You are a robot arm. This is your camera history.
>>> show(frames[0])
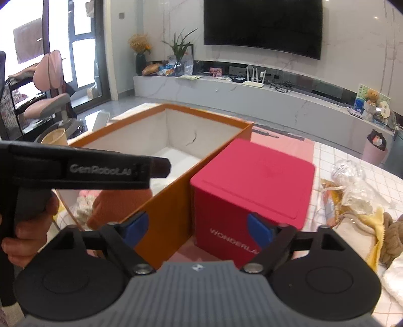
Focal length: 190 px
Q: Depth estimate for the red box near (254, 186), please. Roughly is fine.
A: 18 cm
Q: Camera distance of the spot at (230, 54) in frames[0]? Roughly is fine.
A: 174 cm
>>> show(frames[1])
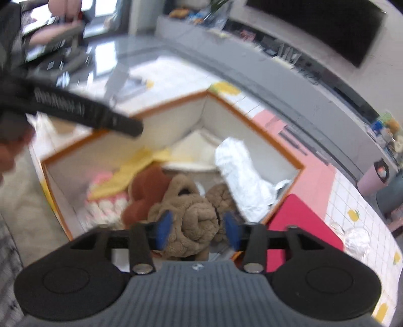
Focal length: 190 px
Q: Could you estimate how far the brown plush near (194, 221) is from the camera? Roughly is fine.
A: 19 cm
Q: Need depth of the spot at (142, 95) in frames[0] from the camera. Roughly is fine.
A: 239 cm
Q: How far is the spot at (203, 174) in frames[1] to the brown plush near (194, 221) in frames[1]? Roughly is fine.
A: 9 cm
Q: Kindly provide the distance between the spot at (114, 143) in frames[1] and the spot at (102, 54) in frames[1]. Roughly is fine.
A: 187 cm
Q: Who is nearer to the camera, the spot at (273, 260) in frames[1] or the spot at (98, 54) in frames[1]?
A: The spot at (273, 260) in frames[1]
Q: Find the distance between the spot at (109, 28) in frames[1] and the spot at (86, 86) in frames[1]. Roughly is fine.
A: 229 cm
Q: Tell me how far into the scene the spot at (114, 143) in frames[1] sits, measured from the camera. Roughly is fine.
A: 24 cm
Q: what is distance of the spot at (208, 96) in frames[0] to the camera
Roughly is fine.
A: 189 cm
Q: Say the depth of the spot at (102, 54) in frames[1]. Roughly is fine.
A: 146 cm
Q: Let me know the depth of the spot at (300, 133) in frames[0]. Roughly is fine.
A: 152 cm
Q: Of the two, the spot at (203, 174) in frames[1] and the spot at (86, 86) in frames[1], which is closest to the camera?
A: The spot at (203, 174) in frames[1]
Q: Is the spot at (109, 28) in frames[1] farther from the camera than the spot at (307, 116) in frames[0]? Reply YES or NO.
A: YES
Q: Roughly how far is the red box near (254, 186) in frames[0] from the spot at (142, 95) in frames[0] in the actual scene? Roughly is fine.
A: 258 cm
